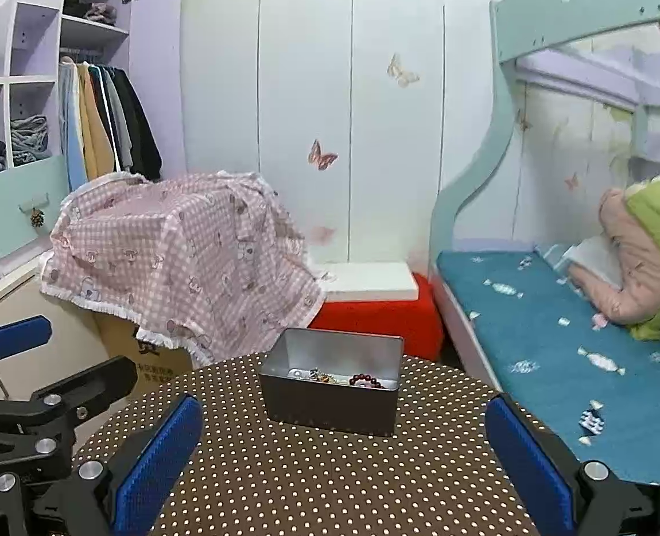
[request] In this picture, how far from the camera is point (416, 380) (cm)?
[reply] 42.2
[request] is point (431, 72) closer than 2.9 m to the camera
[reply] yes
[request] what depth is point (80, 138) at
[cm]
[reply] 93.2
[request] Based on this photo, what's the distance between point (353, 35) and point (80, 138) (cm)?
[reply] 114.0
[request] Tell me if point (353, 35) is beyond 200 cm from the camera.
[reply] no
